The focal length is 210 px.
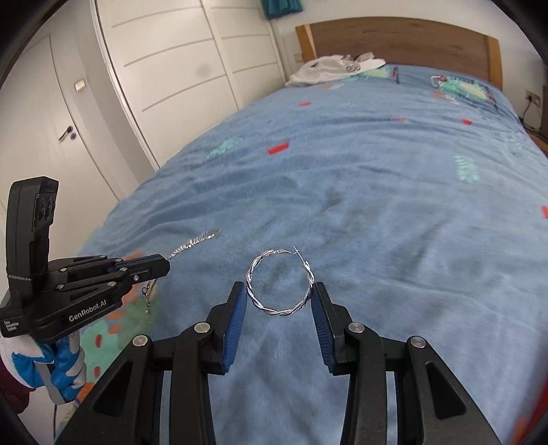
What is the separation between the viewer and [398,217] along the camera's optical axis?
0.660 feet

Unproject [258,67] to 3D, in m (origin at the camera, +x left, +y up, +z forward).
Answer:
(0.162, 1.298, 1.271)

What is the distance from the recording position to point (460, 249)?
153mm

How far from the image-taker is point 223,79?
1079 mm

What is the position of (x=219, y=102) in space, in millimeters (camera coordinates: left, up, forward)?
(380, 836, 1126)

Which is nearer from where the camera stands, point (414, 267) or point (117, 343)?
point (414, 267)

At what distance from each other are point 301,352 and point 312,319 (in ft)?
0.095

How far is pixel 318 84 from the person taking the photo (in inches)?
36.42

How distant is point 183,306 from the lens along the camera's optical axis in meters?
0.206

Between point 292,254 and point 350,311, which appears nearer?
point 350,311

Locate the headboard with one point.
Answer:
(404,41)

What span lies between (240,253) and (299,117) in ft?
1.482

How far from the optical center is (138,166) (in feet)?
3.532

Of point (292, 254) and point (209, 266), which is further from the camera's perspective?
point (209, 266)

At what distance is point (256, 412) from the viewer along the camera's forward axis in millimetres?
120

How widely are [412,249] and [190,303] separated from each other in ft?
0.768

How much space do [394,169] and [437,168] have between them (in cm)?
8.0

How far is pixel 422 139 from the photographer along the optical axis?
0.309 metres
